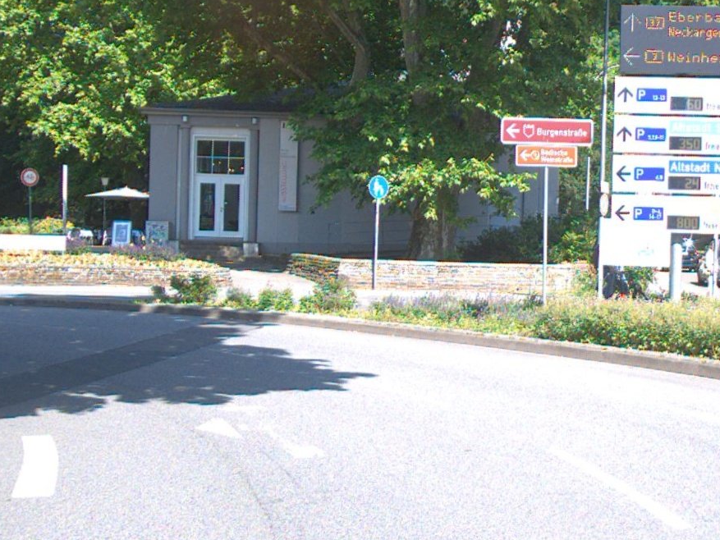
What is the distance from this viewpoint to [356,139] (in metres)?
41.8

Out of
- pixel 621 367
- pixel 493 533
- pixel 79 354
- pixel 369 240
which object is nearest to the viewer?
pixel 493 533

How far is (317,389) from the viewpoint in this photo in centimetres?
1470

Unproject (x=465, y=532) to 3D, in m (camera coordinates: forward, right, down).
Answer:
(7.31, 0.58, 1.38)

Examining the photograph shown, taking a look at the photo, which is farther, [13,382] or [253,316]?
[253,316]

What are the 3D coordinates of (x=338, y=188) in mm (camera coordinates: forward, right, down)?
(41634, -659, -2443)

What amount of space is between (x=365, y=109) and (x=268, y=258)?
21.4 feet

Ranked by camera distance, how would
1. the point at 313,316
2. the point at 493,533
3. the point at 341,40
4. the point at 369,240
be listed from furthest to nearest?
the point at 369,240
the point at 341,40
the point at 313,316
the point at 493,533

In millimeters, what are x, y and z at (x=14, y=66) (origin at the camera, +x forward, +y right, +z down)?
(71524, -18085, -10190)

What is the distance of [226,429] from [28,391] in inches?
163

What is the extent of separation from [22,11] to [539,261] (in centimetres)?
3595

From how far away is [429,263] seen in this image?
36594 mm

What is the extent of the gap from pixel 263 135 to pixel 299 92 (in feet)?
9.63

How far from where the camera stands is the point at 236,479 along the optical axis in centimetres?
899

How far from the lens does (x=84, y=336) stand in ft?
72.0

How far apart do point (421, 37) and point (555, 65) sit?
5.15m

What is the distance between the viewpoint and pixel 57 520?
787 centimetres

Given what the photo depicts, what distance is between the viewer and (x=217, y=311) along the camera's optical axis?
26.2 meters

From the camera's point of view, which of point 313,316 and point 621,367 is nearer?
point 621,367

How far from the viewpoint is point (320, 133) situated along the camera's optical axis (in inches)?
1659

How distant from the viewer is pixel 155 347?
2016 cm

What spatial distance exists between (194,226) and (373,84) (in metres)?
10.6

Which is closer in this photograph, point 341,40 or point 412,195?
point 412,195
